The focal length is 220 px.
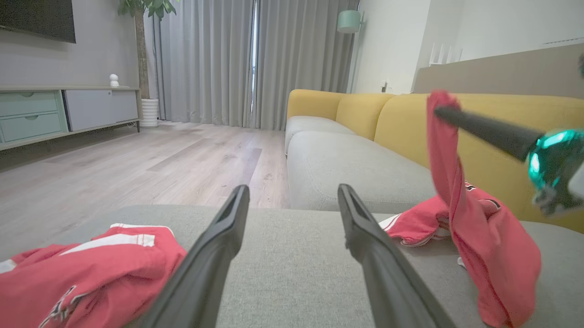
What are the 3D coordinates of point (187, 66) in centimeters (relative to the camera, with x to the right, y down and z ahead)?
(-156.1, -160.6, 327.5)

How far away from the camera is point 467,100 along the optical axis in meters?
0.889

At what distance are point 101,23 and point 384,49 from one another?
116.44 inches

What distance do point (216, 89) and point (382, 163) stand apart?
10.538 ft

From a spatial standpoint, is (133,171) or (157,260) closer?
(157,260)

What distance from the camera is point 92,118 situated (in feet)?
5.999

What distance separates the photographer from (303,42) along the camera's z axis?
10.718 ft

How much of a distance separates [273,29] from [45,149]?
296.1 cm

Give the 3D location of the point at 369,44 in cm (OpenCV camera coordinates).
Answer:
(94.4, -159.9, 271.3)

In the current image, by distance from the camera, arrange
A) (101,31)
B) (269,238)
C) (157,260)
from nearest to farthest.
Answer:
(157,260) → (269,238) → (101,31)

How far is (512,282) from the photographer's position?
0.208 meters

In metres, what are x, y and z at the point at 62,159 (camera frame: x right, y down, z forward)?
(-1.661, -0.108, 1.543)

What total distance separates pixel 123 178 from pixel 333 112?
2207 millimetres

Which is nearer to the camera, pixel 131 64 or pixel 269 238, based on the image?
pixel 269 238

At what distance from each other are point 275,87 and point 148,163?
2341mm

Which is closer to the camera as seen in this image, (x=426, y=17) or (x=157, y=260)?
(x=157, y=260)

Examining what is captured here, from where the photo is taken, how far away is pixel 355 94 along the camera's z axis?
2.299 metres

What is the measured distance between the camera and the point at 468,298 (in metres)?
0.252

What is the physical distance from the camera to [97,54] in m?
2.211

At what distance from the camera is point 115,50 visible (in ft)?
8.037

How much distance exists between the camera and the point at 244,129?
10.971 ft

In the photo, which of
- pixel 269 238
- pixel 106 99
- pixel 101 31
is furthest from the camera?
pixel 101 31

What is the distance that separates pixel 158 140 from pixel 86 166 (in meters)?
0.910
